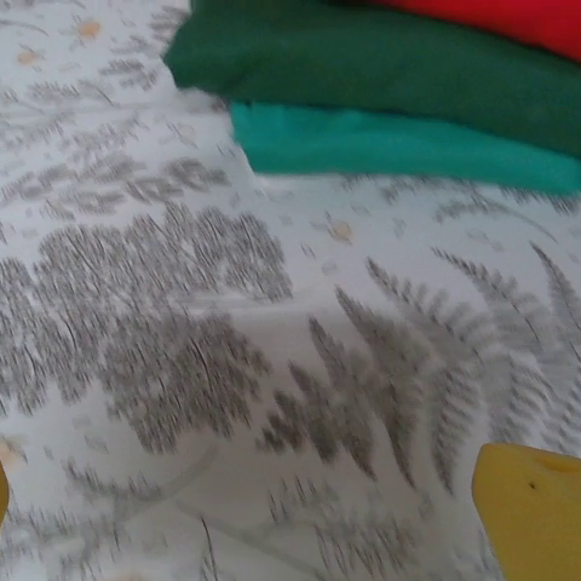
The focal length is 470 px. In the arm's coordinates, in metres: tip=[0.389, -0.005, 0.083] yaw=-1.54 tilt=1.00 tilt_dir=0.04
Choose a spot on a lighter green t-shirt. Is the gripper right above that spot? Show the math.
Lighter green t-shirt: pixel (413, 145)
Spot straight below the gripper: (243, 514)
Gap right in the picture ≈ 0.072 m
Gap up in the picture ≈ 0.130 m
Picture right, in the arm's axes = (cos(yaw), sin(yaw)) = (cos(-1.54), sin(-1.54)) = (0.031, -1.000)
Picture up, in the arm's axes = (-sin(yaw), cos(yaw)) = (1.000, 0.031)
Move = gap right × picture right + gap up × picture up = 0.072 × (0.031, -1.000) + 0.130 × (1.000, 0.031) = (0.132, -0.068) m
Goal = tip + move = (0.389, -0.005) + (0.132, -0.068) = (0.521, -0.073) m
Distance to move = √(0.132² + (-0.068)²) = 0.148 m
Lined up (within 0.02 m)? 0.148 ≥ 0.02, so no
